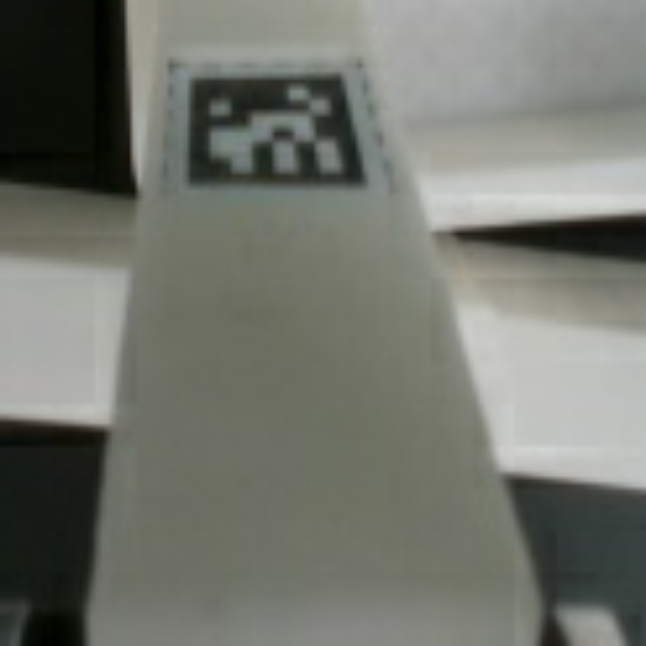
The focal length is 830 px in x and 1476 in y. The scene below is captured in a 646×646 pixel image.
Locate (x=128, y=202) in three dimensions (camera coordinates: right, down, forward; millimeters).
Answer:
(-46, -16, 191)

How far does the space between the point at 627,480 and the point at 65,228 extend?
0.127m

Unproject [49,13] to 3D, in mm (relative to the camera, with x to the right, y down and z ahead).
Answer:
(-62, -40, 182)

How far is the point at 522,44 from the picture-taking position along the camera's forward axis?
19.9 centimetres

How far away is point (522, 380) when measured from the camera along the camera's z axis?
0.185 metres

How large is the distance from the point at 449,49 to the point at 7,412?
0.109m

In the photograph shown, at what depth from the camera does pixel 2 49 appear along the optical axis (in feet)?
0.599

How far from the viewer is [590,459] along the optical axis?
0.191 meters

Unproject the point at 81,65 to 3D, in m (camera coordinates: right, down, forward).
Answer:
(-0.056, -0.033, 0.186)

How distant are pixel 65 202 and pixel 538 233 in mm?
112

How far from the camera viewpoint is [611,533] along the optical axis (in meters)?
0.231

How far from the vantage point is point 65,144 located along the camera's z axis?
0.189 metres

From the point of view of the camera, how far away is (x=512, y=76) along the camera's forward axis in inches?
7.87

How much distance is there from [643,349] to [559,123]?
0.116 feet

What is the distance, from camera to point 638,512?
231mm

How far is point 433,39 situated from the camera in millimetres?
195

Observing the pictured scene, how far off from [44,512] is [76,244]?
55mm

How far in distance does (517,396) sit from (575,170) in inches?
1.20
